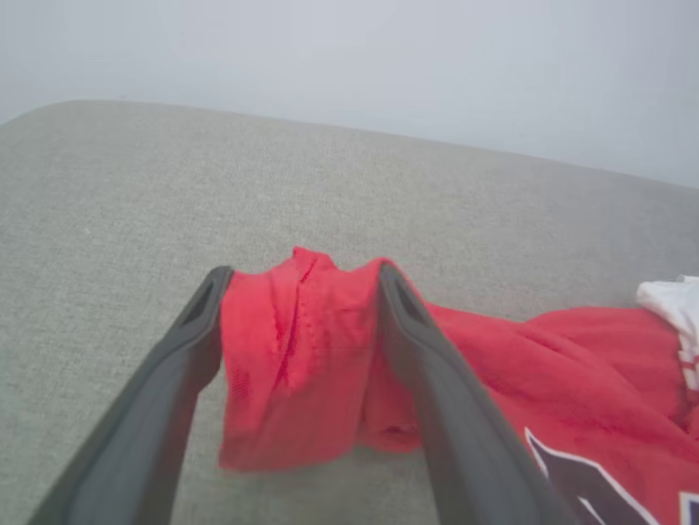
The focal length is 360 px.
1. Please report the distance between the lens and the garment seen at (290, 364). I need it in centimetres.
Roughly 9.5 cm
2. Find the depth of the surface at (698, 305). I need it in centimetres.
Roughly 21.3 cm
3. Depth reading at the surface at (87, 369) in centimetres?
Roughly 16.4 cm
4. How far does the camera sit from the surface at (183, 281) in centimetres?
Roughly 20.7 cm
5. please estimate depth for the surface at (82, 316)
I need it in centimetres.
Roughly 17.9 cm
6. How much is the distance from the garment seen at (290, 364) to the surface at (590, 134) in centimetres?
Roughly 69.8 cm
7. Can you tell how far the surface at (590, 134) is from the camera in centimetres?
Roughly 60.5 cm
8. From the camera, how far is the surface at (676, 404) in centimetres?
Roughly 18.8 cm
